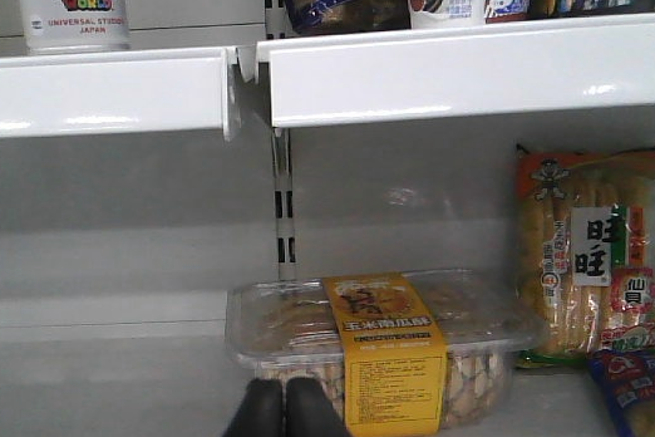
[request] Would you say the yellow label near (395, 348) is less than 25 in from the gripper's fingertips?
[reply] Yes.
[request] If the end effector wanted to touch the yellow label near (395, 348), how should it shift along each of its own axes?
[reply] Right 3.4 in, down 5.5 in, forward 11.4 in.
